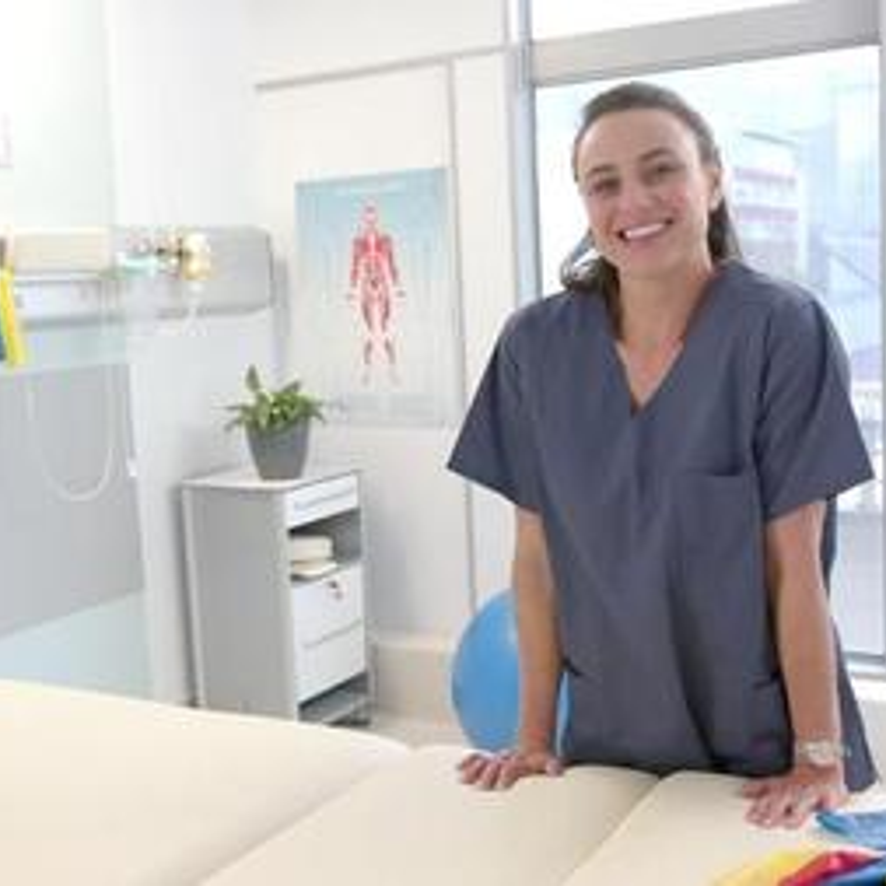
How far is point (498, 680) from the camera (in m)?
2.877
